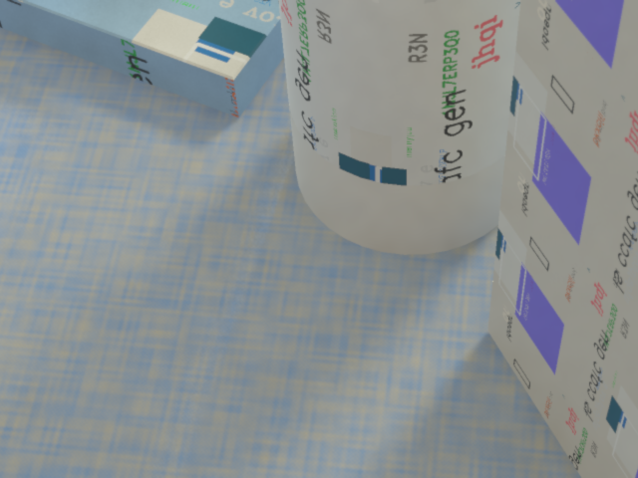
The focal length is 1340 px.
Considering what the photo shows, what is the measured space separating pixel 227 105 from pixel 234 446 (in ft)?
0.48

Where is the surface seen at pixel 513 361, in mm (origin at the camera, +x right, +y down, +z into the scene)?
(65, 41, 447)

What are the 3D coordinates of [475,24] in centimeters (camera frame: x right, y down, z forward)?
(4.6, -6.3, 39.3)

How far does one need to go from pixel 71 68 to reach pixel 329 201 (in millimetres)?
138

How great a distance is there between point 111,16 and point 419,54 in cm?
17.5

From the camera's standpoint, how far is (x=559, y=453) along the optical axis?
1.419ft

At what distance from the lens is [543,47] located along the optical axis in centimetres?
33.3

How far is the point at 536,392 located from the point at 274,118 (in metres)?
0.16

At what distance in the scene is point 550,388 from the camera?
422 mm

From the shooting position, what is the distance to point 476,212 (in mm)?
471

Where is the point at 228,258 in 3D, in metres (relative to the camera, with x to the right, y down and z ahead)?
(-0.033, 0.007, 0.485)

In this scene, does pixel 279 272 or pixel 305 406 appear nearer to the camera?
pixel 305 406

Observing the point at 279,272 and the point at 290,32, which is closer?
the point at 290,32

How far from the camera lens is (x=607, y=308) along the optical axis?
1.169 feet

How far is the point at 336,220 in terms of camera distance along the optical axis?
48.3 cm

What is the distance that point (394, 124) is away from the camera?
0.43 m

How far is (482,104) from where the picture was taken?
42.4 centimetres

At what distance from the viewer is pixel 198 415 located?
1.467 feet

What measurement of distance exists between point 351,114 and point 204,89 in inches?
4.27

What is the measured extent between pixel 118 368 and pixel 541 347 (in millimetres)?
146
